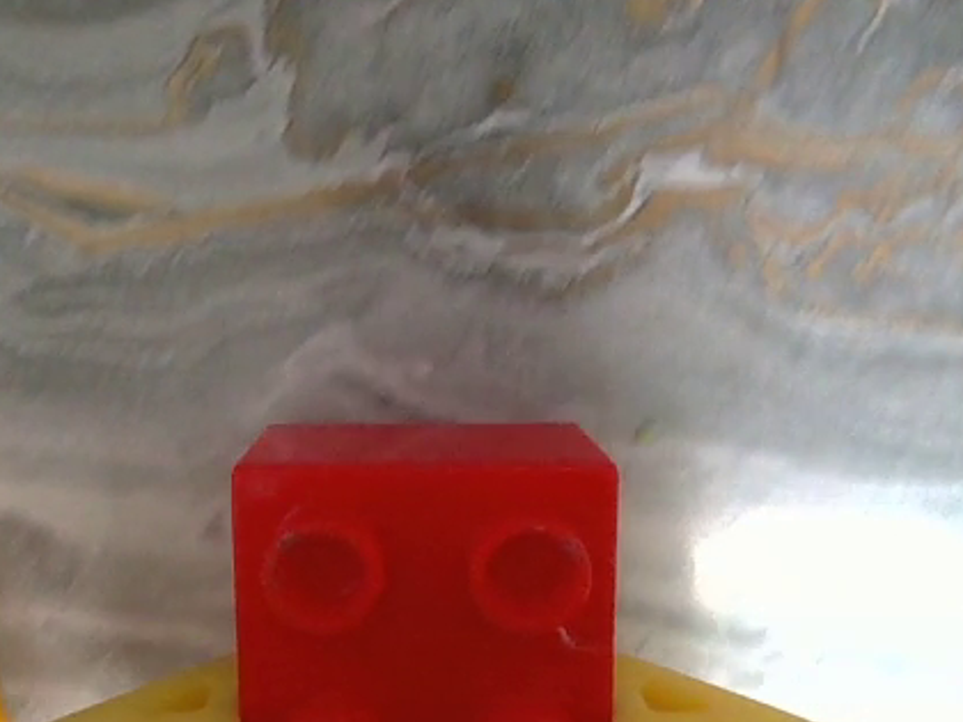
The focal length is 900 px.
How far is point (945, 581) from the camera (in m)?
0.097
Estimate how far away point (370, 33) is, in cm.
8.3
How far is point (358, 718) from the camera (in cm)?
7.1
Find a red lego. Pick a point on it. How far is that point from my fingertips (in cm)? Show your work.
Where the fingertips would meet: pixel (420, 713), depth ≈ 9.3 cm
Red lego: pixel (425, 569), depth ≈ 7.0 cm
Ahead = object depth - fingertip depth = 7.0 - 9.3 = -2.3 cm
Right of the fingertips ≈ 0.0 cm
Down from the fingertips ≈ -2.0 cm
Straight-line distance = sqrt(ahead^2 + right^2 + down^2) = sqrt((-2.3)^2 + 0.0^2 + (-2.0)^2) = 3.0 cm
